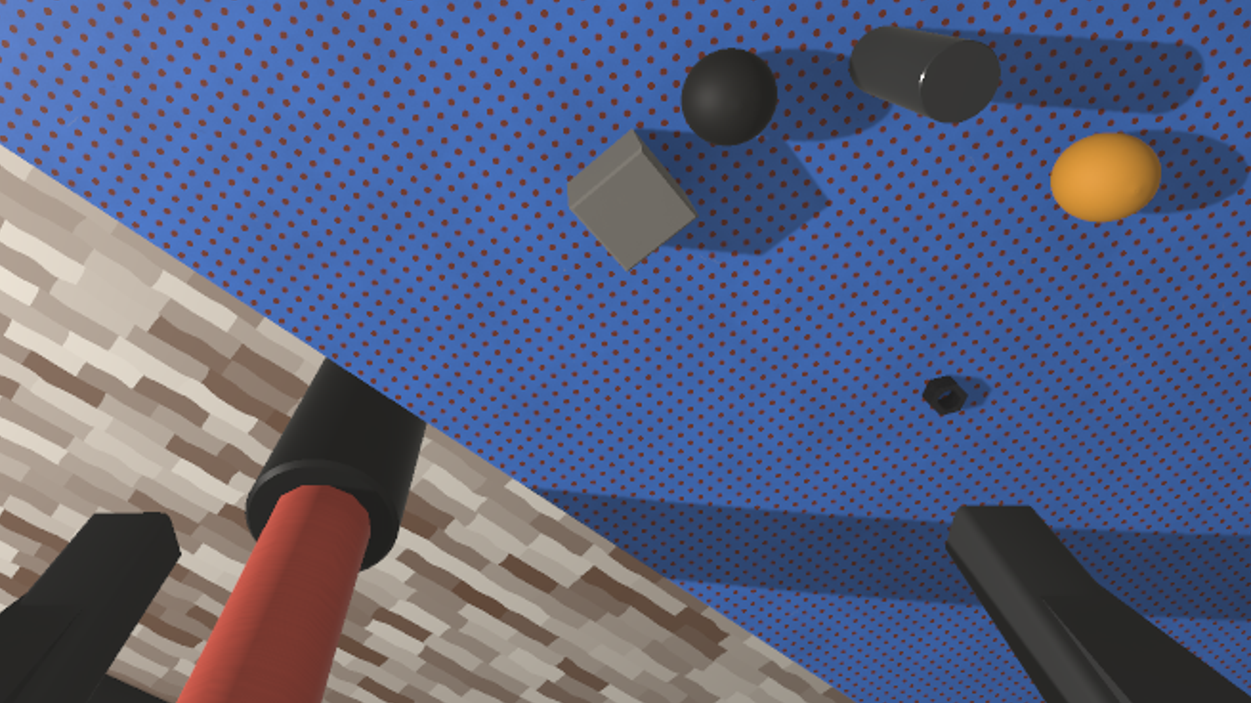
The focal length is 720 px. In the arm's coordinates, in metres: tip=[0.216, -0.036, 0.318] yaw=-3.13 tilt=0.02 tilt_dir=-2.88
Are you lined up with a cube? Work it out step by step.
Cube: pixel (629, 201)
Where the gripper would land: (551, 108)
Gap right in the picture ≈ 0.035 m
Gap up in the picture ≈ -0.033 m
Picture right, in the arm's axes = (cos(yaw), sin(yaw)) = (cos(-3.13), sin(-3.13)) = (-1.000, -0.012)
Picture up, in the arm's axes = (-sin(yaw), cos(yaw)) = (0.012, -1.000)
Move = gap right × picture right + gap up × picture up = 0.035 × (-1.000, -0.012) + (-0.033) × (0.012, -1.000) = (-0.035, 0.033) m
Goal = tip + move = (0.216, -0.036) + (-0.035, 0.033) = (0.181, -0.003) m
Length of the move = √((-0.035)² + 0.033²) = 0.048 m
Lined up (within 0.02 m)? 0.048 ≥ 0.02, so no
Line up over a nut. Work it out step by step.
Nut: pixel (948, 402)
Where the gripper would land: (551, 108)
Gap right in the picture ≈ 0.229 m
Gap up in the picture ≈ -0.170 m
Picture right, in the arm's axes = (cos(yaw), sin(yaw)) = (cos(-3.13), sin(-3.13)) = (-1.000, -0.012)
Picture up, in the arm's axes = (-sin(yaw), cos(yaw)) = (0.012, -1.000)
Move = gap right × picture right + gap up × picture up = 0.229 × (-1.000, -0.012) + (-0.170) × (0.012, -1.000) = (-0.231, 0.167) m
Goal = tip + move = (0.216, -0.036) + (-0.231, 0.167) = (-0.015, 0.131) m
Length of the move = √((-0.231)² + 0.167²) = 0.285 m
Lined up before the move (within 0.02 m)? 0.285 ≥ 0.02, so no
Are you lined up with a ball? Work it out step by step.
Ball: pixel (728, 96)
Where the gripper would land: (551, 108)
Gap right in the picture ≈ 0.075 m
Gap up in the picture ≈ 0.012 m
Picture right, in the arm's axes = (cos(yaw), sin(yaw)) = (cos(-3.13), sin(-3.13)) = (-1.000, -0.012)
Picture up, in the arm's axes = (-sin(yaw), cos(yaw)) = (0.012, -1.000)
Move = gap right × picture right + gap up × picture up = 0.075 × (-1.000, -0.012) + 0.012 × (0.012, -1.000) = (-0.075, -0.013) m
Goal = tip + move = (0.216, -0.036) + (-0.075, -0.013) = (0.141, -0.049) m
Length of the move = √((-0.075)² + (-0.013)²) = 0.076 m
Lined up (within 0.02 m)? 0.076 ≥ 0.02, so no
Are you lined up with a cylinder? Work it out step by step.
Cylinder: pixel (927, 71)
Where the gripper would land: (551, 108)
Gap right in the picture ≈ 0.143 m
Gap up in the picture ≈ 0.025 m
Picture right, in the arm's axes = (cos(yaw), sin(yaw)) = (cos(-3.13), sin(-3.13)) = (-1.000, -0.012)
Picture up, in the arm's axes = (-sin(yaw), cos(yaw)) = (0.012, -1.000)
Move = gap right × picture right + gap up × picture up = 0.143 × (-1.000, -0.012) + 0.025 × (0.012, -1.000) = (-0.143, -0.027) m
Goal = tip + move = (0.216, -0.036) + (-0.143, -0.027) = (0.073, -0.063) m
Length of the move = √((-0.143)² + (-0.027)²) = 0.146 m
Lined up (within 0.02 m)? 0.146 ≥ 0.02, so no
